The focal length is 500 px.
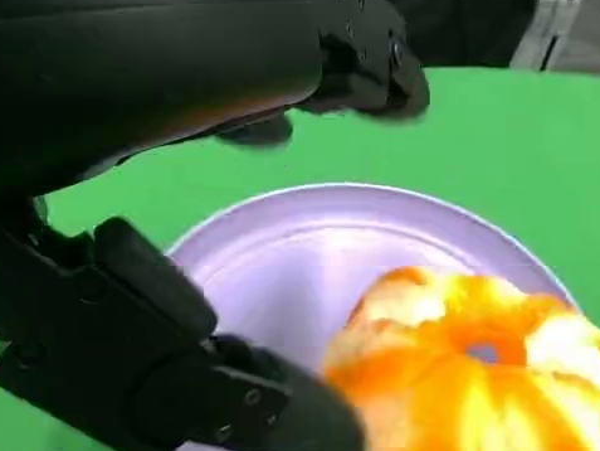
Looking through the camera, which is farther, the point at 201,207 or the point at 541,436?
the point at 201,207

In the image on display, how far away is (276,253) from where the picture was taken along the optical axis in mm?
261

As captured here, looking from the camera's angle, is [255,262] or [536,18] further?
[536,18]

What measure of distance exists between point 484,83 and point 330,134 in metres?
0.176

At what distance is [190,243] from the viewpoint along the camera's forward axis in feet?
0.792

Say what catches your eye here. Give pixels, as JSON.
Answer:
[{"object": "bread", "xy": [487, 392]}]

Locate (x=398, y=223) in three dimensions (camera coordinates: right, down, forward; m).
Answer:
(0.055, -0.001, 0.275)

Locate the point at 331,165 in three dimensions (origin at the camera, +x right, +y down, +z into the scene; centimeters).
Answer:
(2.1, -4.0, 33.3)

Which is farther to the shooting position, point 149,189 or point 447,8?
point 447,8

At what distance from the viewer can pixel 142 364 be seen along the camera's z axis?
85 mm

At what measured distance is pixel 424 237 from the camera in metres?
0.269

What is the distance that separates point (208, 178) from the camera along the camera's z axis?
1.041 ft

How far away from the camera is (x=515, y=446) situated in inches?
4.89

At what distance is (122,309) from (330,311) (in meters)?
0.162

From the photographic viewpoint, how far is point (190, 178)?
0.317 meters

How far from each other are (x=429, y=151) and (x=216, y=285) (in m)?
0.191

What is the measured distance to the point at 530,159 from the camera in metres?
0.349

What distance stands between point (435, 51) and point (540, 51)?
17.9 cm
